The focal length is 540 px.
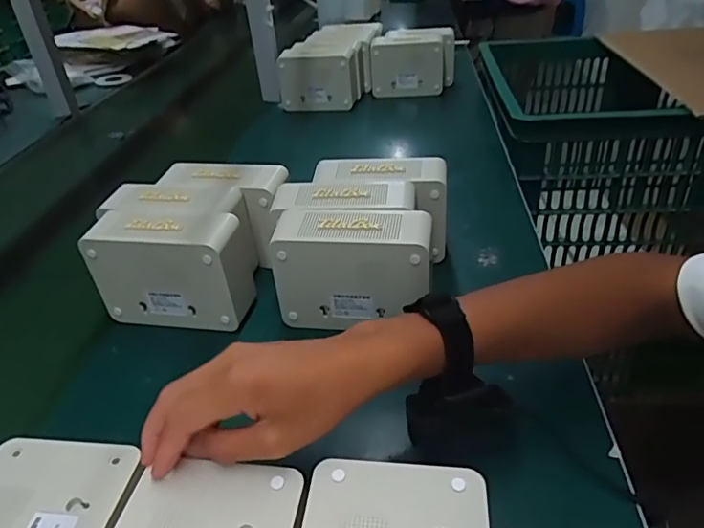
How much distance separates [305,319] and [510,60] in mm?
862

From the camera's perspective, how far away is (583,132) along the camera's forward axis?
746 mm

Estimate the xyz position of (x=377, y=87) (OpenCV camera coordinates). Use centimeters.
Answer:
(4.9, -34.0, 103.4)

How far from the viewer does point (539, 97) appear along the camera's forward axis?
1155 millimetres

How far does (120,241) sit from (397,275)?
24.4 centimetres

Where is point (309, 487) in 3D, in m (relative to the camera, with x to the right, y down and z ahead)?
(-0.026, 0.134, 0.322)

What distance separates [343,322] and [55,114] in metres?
0.885

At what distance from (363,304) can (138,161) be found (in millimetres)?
1322

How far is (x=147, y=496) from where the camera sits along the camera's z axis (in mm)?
320

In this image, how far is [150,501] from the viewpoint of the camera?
0.317m

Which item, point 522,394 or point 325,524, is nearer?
point 325,524

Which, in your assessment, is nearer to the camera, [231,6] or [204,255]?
[204,255]

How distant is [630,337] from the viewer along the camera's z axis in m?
0.384

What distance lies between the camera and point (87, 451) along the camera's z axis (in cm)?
34.9

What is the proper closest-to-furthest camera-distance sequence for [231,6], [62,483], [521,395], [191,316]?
[62,483], [521,395], [191,316], [231,6]

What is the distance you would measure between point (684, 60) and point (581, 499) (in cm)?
73.6

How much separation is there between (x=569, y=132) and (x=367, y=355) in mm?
560

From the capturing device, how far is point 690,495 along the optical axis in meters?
0.928

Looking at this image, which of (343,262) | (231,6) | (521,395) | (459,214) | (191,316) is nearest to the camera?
(521,395)

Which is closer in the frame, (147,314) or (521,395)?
(521,395)

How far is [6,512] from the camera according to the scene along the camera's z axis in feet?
1.046

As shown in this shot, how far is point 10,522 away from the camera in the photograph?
1.029 feet

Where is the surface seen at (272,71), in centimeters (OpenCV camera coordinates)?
(-14.7, -35.4, 98.5)
